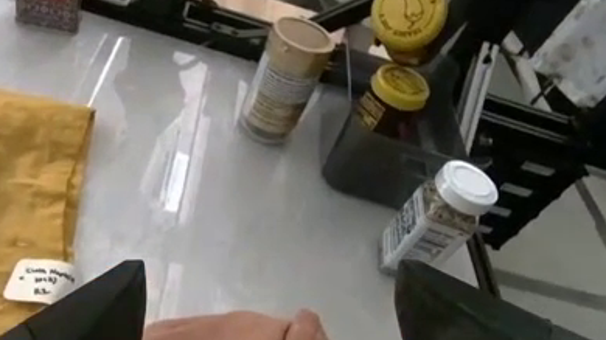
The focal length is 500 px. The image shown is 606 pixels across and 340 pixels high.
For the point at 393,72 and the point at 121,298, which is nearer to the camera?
the point at 121,298

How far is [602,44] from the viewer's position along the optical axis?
2.677 meters

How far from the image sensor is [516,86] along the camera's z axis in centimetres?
280.4

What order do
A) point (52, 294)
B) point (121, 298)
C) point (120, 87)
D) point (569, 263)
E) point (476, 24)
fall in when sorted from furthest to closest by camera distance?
point (569, 263)
point (476, 24)
point (120, 87)
point (52, 294)
point (121, 298)

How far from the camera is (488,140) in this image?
2.271ft

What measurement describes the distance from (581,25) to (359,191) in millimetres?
2796

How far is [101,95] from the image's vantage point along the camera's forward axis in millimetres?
473

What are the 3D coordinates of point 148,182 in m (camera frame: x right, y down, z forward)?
(-0.133, 0.010, 0.417)

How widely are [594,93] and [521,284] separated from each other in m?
1.302

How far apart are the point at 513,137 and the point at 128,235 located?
1.706 feet

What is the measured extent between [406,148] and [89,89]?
0.302 meters

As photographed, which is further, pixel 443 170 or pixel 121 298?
pixel 443 170

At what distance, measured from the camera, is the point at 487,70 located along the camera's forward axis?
610 millimetres

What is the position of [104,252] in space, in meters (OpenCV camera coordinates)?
(-0.147, 0.061, 0.355)

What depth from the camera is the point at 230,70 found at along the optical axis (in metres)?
0.580

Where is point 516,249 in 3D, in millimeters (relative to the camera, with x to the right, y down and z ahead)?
(757, 289, 1919)

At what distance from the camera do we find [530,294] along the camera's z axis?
1773 mm

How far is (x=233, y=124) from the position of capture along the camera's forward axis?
0.514 m

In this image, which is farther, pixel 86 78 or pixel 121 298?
pixel 86 78

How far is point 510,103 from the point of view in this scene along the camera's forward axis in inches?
29.02

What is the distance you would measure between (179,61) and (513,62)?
2.801 metres

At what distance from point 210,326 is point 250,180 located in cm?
16.9

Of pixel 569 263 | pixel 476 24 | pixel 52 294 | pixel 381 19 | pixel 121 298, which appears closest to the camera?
pixel 121 298
